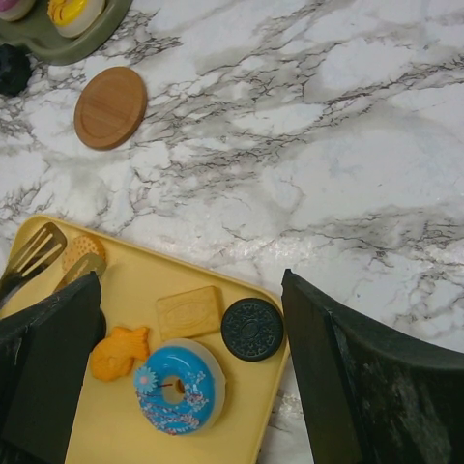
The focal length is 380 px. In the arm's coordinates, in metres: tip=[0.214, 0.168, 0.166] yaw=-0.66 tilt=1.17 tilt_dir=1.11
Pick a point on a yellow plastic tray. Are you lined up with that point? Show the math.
Yellow plastic tray: at (111, 432)
Spot straight below the gripper: (287, 305)
Gap right in the picture ≈ -0.158 m
Gap up in the picture ≈ -0.101 m
Picture right, in the arm's axes = (cos(yaw), sin(yaw)) = (cos(-0.66), sin(-0.66)) = (0.790, -0.613)
Picture up, in the arm's axes = (-sin(yaw), cos(yaw)) = (0.613, 0.790)
Move = gap right × picture right + gap up × picture up = -0.158 × (0.790, -0.613) + (-0.101) × (0.613, 0.790) = (-0.187, 0.017) m
New position = tip + move = (0.214, 0.168) + (-0.187, 0.017) = (0.027, 0.185) m
Length of the move = √((-0.187)² + 0.017²) = 0.188 m
Lined up (within 0.02 m)? 0.188 ≥ 0.02, so no
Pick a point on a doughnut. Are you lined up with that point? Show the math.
Doughnut: at (180, 382)
Spot straight below the gripper: (287, 305)
Gap right in the picture ≈ -0.078 m
Gap up in the picture ≈ -0.054 m
Picture right, in the arm's axes = (cos(yaw), sin(yaw)) = (cos(-0.66), sin(-0.66)) = (0.790, -0.613)
Picture up, in the arm's axes = (-sin(yaw), cos(yaw)) = (0.613, 0.790)
Move = gap right × picture right + gap up × picture up = -0.078 × (0.790, -0.613) + (-0.054) × (0.613, 0.790) = (-0.095, 0.005) m
New position = tip + move = (0.214, 0.168) + (-0.095, 0.005) = (0.119, 0.173) m
Length of the move = √((-0.095)² + 0.005²) = 0.095 m
Lined up (within 0.02 m)? 0.095 ≥ 0.02, so no
